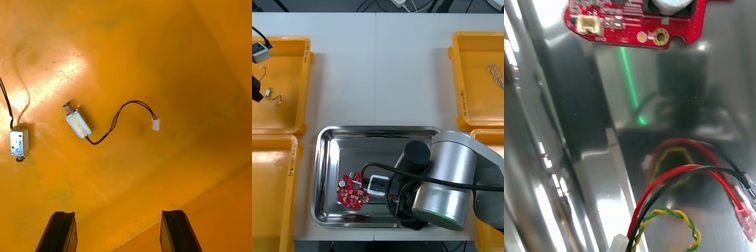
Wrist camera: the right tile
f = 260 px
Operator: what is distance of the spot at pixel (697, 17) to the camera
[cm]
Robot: 10 cm.
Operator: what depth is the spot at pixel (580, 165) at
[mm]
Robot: 127 mm.
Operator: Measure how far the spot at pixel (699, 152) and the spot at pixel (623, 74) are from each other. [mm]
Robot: 48 mm.
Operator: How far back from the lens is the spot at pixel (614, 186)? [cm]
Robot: 13 cm.
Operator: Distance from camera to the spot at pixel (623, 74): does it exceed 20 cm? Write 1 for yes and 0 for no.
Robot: 0
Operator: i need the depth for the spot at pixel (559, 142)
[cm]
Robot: 13 cm.
